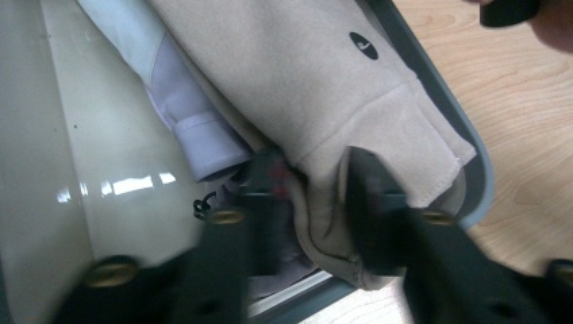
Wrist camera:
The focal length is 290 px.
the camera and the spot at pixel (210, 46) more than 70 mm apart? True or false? True.
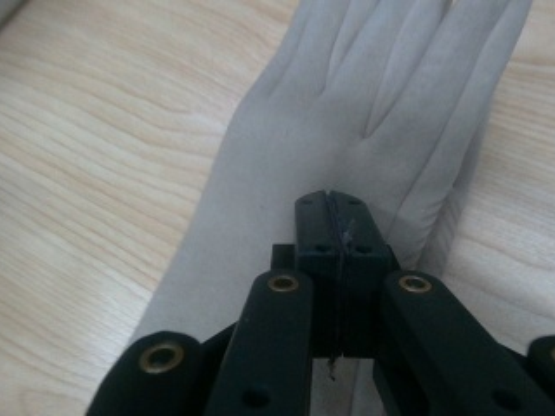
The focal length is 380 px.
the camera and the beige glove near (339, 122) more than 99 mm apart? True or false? True.
